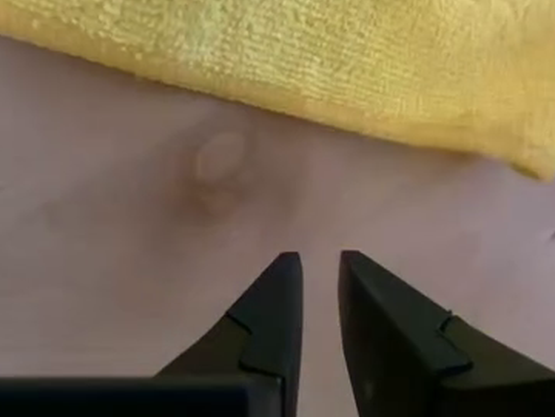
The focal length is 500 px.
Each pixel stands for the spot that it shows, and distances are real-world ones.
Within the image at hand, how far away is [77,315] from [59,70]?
59mm

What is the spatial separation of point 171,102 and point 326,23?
0.044 meters

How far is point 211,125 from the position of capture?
0.123m

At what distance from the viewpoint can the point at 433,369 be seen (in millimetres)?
61

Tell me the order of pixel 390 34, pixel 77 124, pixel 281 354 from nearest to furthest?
pixel 281 354 → pixel 77 124 → pixel 390 34

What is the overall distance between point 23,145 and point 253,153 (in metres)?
0.054

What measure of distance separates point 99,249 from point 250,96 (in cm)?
5.3

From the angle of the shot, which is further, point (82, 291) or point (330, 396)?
point (330, 396)

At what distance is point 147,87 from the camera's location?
0.378 ft

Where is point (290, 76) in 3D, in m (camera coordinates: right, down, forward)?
(0.003, -0.033, 0.125)

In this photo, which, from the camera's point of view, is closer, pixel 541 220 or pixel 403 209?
pixel 403 209

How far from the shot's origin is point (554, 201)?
0.554ft

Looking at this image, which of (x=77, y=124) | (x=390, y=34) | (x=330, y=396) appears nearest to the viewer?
(x=77, y=124)

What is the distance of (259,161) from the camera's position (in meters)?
0.129

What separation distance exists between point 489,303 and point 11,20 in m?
0.161

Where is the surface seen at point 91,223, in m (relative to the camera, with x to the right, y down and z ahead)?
(-0.045, 0.003, 0.118)

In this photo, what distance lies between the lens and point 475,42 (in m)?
0.142

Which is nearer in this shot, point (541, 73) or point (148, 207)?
point (148, 207)

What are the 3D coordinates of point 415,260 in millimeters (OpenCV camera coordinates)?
(42, 16, 155)

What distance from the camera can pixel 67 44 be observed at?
106mm

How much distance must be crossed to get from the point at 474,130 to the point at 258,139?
0.215 feet

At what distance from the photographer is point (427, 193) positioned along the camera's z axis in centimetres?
15.0

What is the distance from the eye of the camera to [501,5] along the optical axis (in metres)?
0.141
